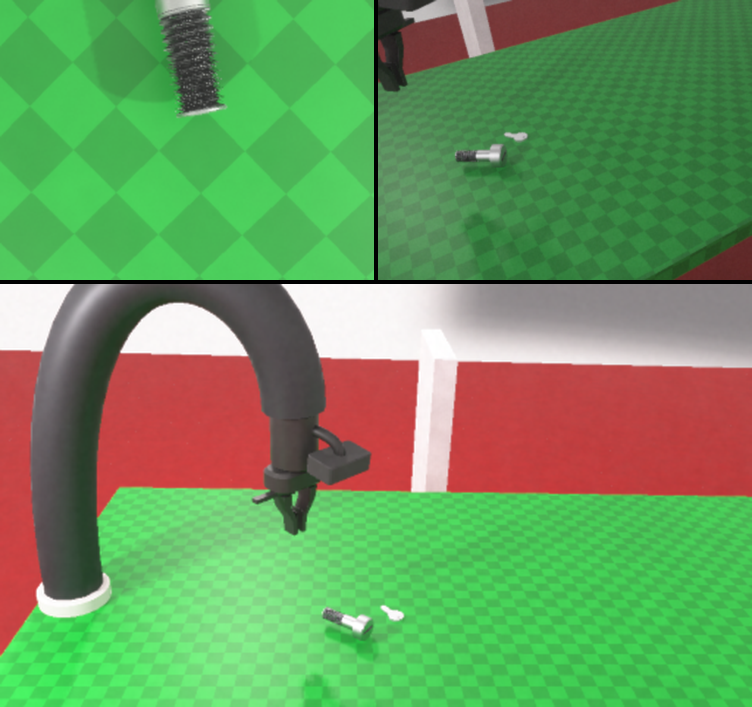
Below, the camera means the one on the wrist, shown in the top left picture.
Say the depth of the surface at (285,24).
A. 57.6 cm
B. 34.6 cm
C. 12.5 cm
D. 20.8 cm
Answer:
D
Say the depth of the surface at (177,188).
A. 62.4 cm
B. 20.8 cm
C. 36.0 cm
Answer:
B
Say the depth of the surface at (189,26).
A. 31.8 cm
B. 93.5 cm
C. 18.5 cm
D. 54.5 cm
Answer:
C
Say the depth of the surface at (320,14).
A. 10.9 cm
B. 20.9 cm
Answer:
B
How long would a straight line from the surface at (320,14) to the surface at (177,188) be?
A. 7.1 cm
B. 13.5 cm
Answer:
A
